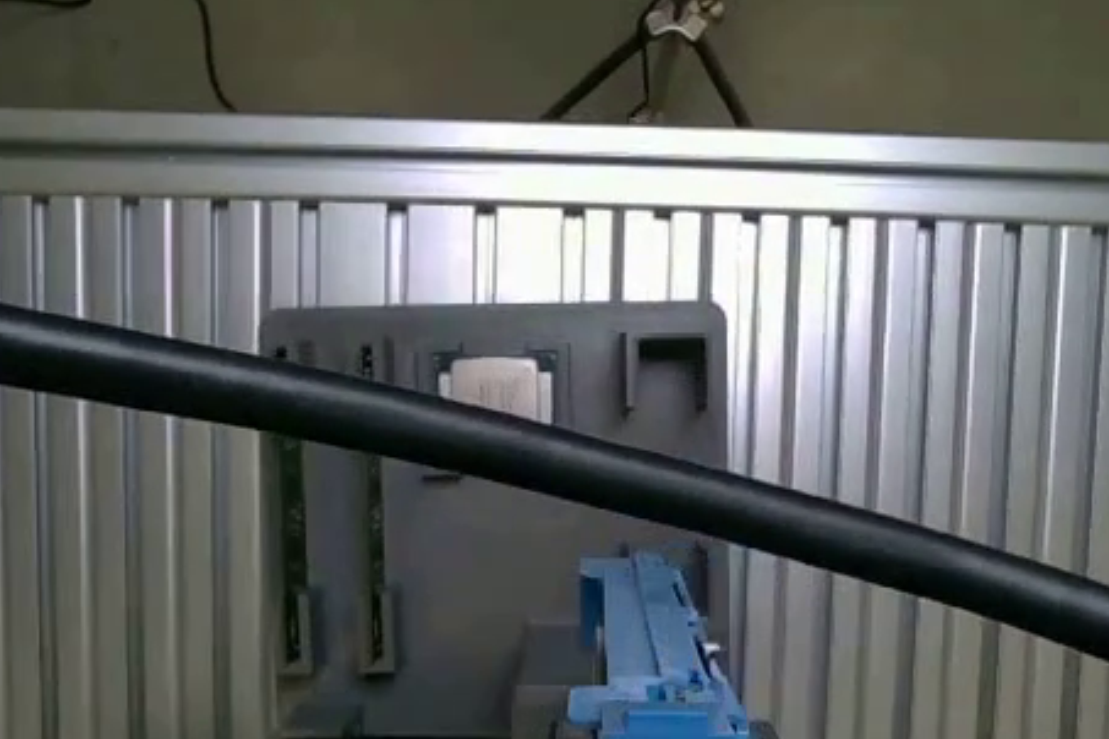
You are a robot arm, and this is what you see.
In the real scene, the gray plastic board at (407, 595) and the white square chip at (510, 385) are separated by 10.6 cm, point to point.
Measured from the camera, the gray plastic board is 43.6 cm away.
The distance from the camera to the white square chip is 41.7 cm.
